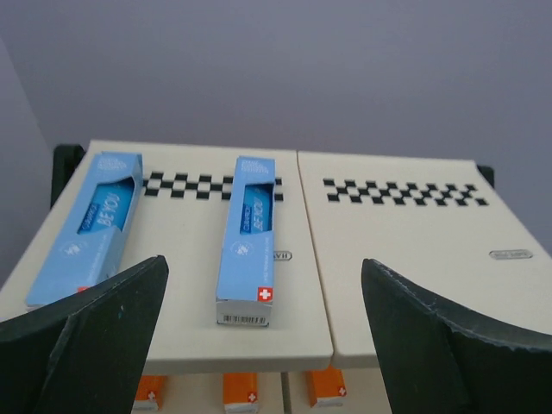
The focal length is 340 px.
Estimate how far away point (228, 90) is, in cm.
45.1
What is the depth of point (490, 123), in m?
0.515
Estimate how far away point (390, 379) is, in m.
0.111
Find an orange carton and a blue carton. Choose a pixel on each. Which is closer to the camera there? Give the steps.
Orange carton: at (324, 384), depth ≈ 37.1 cm
Blue carton: at (87, 249), depth ≈ 22.3 cm
Depths: 22.3 < 37.1
Closer: blue carton
